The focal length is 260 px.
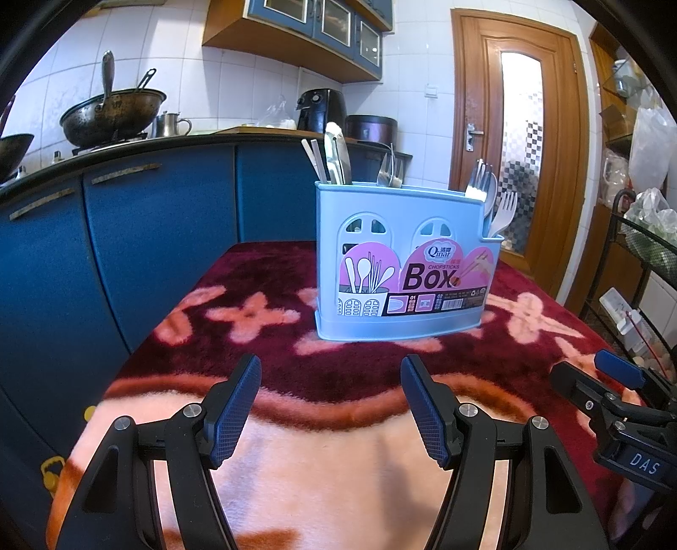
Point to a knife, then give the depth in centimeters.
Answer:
(341,152), 23.0 centimeters

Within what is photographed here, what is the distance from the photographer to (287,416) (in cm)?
15.4

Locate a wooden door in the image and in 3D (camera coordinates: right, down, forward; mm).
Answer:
(520, 140), at (1065, -852, 1017)

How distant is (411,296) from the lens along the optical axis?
226 mm

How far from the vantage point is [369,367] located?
0.203 metres

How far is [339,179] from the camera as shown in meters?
0.231

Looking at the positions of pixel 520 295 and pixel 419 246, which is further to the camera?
pixel 520 295

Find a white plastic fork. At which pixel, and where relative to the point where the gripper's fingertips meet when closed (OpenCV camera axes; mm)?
(503,211), offset (192, -123, 110)

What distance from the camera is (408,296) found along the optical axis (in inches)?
8.89

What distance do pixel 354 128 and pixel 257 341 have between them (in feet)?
4.712

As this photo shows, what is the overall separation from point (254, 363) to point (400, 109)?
1.760m

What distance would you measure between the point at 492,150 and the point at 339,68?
1.009 meters

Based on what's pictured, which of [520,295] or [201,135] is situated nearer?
[520,295]

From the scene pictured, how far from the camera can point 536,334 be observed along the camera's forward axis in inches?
9.39

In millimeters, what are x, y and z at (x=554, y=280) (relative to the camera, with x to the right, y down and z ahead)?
(1351, -57, 1179)

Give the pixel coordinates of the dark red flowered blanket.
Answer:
(262,351)

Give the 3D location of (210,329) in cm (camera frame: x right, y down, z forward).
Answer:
(-12.3, 3.9, 24.0)

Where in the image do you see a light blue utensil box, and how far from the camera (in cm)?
(405, 262), 20.9 cm

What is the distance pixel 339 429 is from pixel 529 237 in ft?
5.330

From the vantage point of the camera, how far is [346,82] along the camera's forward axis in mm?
1389

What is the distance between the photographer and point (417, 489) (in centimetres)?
10.8

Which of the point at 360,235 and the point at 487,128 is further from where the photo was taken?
the point at 487,128
